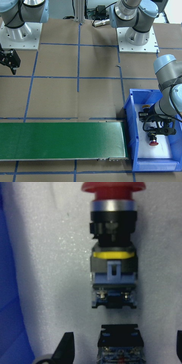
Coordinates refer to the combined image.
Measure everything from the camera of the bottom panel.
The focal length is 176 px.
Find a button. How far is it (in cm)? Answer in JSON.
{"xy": [113, 188], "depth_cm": 9.4}
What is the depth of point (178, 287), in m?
0.14
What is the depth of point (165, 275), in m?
0.14
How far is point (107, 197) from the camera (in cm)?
9.6
